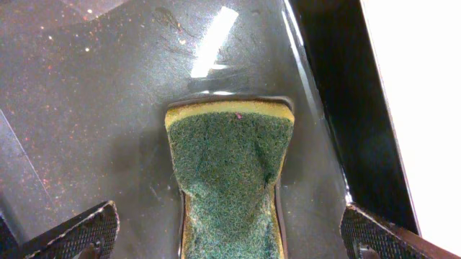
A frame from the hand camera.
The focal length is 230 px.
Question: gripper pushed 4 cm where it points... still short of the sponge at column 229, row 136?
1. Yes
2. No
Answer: 2

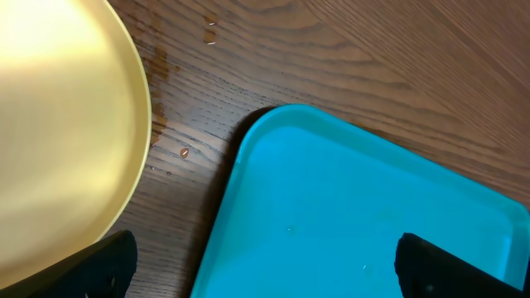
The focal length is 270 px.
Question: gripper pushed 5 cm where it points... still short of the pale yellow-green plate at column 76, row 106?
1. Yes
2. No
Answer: 1

